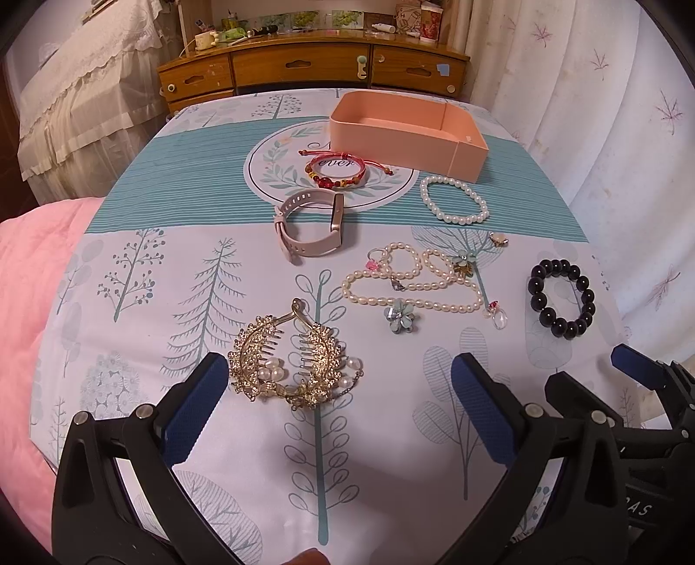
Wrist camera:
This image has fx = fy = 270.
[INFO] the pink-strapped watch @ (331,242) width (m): 0.053
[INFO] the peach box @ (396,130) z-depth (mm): 242
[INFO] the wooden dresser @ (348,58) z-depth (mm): 688
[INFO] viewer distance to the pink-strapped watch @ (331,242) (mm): 202
